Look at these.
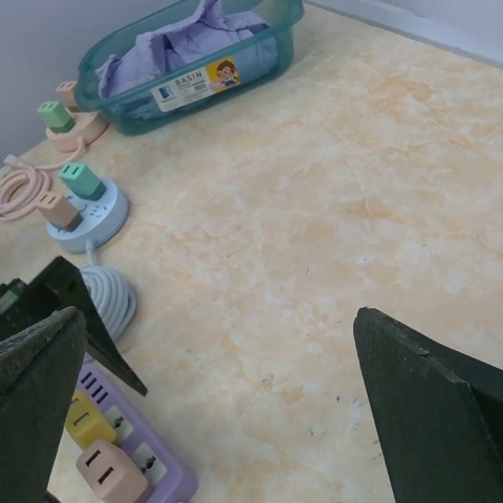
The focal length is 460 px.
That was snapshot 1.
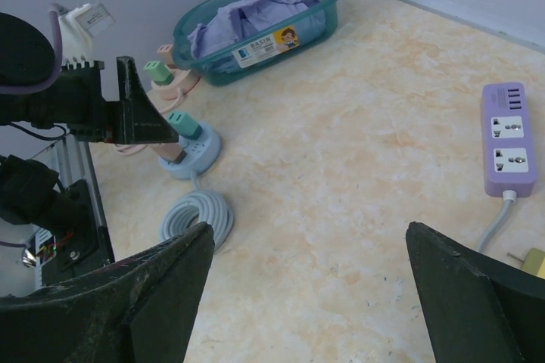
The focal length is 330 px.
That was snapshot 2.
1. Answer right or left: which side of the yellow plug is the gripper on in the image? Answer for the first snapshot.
right
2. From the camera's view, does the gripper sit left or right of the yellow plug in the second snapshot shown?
left
